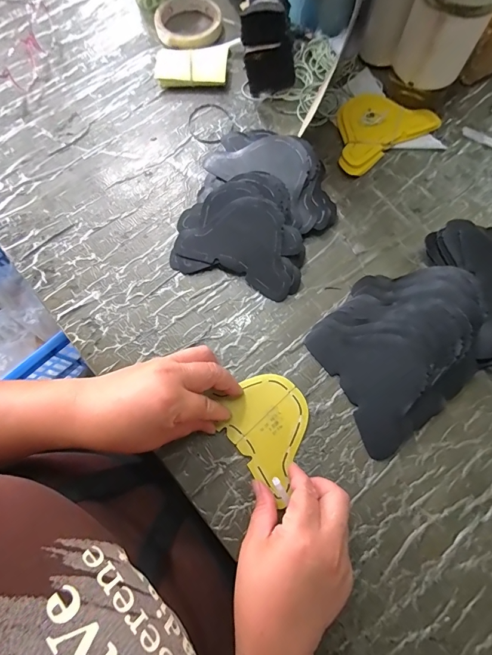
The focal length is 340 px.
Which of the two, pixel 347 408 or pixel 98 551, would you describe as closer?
pixel 98 551

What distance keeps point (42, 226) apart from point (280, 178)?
0.281 metres

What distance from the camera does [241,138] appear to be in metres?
0.405

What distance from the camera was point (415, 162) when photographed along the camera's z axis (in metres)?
0.421

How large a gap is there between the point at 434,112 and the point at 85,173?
1.469 ft

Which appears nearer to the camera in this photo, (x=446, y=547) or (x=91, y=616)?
(x=91, y=616)

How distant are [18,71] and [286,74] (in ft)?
1.224

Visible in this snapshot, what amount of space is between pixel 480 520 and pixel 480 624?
0.253 ft

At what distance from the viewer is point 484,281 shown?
0.345 m

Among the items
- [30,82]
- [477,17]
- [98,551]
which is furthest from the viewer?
[30,82]

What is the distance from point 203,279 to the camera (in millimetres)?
381

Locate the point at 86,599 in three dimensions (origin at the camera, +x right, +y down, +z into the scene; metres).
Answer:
(-0.091, 0.156, 0.196)

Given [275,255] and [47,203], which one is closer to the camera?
[275,255]

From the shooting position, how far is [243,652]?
0.233m

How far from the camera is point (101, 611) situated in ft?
0.644

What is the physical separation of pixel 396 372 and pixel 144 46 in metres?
0.555

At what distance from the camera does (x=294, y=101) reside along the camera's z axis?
0.449m

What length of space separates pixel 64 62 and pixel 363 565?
2.285 feet

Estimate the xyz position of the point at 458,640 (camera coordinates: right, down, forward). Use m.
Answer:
(0.172, 0.254, 0.277)

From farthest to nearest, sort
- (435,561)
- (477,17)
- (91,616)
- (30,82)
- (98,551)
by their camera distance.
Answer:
(30,82), (477,17), (435,561), (98,551), (91,616)

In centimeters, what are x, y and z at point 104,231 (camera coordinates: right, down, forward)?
(-16.5, -11.3, 40.0)

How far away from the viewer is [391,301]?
1.177 feet

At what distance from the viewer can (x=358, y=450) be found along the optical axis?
32.4 centimetres
